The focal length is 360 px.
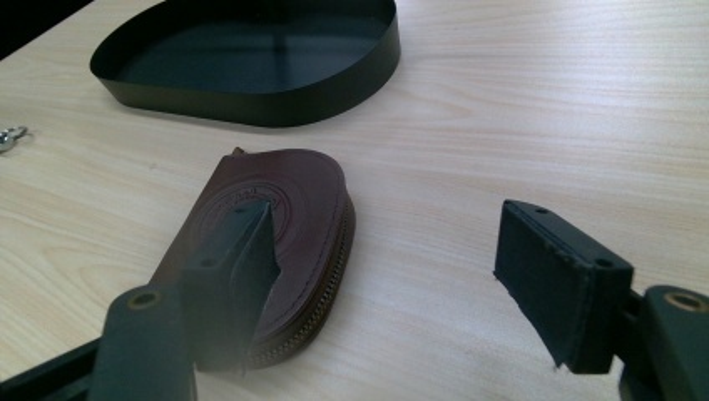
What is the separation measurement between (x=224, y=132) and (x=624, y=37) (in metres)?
0.28

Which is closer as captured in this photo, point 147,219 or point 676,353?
point 676,353

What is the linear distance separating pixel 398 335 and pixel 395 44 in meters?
0.20

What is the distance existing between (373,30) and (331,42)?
0.120 ft

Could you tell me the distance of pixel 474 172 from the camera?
0.20 m

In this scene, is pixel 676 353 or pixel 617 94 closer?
pixel 676 353

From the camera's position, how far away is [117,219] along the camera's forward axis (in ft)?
0.76

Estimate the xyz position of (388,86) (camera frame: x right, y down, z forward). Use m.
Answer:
(0.025, -0.082, 0.258)

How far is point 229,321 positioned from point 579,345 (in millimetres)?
69

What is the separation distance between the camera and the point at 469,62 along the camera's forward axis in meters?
0.26

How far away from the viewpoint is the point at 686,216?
0.16m

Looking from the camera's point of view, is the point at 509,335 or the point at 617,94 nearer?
the point at 509,335

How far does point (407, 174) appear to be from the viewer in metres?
0.20

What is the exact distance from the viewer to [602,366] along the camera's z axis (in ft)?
0.23

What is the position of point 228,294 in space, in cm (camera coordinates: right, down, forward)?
(-2.4, 1.8, 7.0)

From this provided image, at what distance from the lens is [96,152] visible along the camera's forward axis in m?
0.29

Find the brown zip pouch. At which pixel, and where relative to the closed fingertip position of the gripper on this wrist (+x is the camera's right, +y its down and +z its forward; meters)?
[286,226], offset (-0.039, 0.003, 0.055)

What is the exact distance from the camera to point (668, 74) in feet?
0.69
